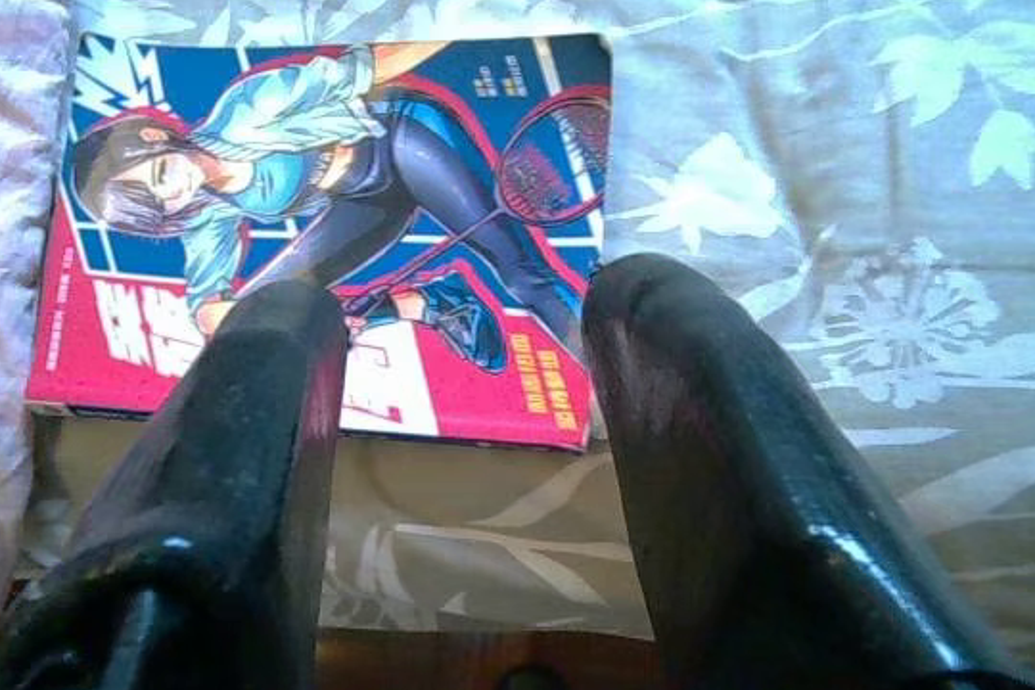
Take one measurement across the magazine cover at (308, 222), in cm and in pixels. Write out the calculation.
Real size ≈ 19.9 cm
Edge pixels: (56, 204), (599, 243)
Apparent size = √((599 - 56)² + (243 - 204)²) = 544 px
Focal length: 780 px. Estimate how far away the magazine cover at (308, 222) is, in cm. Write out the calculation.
Distance = focal length · real size / apparent size = 780 · 19.9 / 544 = 28.5 cm
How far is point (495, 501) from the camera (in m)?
0.276
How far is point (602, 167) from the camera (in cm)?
26.5
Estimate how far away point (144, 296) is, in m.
0.280
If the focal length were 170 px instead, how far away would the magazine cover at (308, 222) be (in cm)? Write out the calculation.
Distance = focal length · real size / apparent size = 170 · 19.9 / 544 = 6.2 cm
